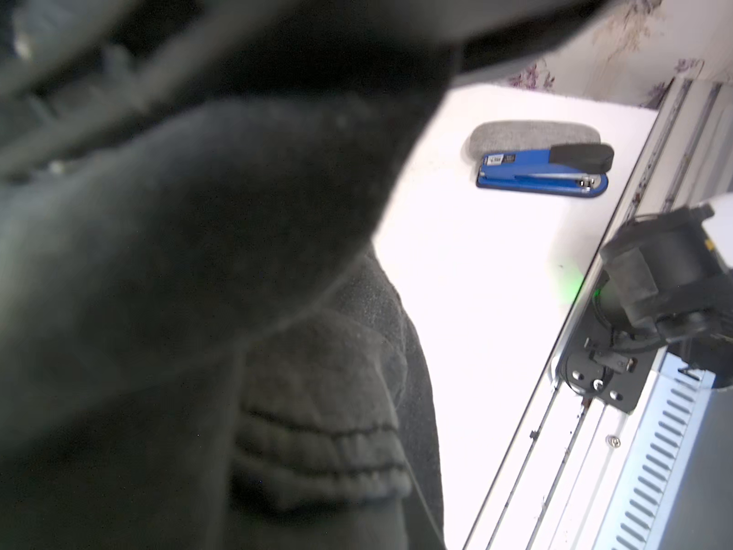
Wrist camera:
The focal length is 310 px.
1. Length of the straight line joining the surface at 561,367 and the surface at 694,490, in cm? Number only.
13.4
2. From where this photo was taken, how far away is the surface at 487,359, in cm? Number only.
37.6
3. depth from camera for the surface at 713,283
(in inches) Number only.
8.1
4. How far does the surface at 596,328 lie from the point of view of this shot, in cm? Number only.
34.6
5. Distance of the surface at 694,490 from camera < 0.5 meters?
Yes.
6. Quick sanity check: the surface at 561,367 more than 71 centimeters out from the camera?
No.
